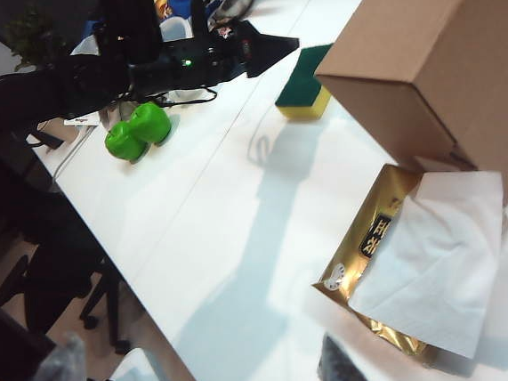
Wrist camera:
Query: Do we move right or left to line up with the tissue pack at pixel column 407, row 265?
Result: right
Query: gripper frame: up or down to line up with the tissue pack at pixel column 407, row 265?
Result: down
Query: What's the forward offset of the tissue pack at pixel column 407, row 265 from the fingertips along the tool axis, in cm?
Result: 17.0
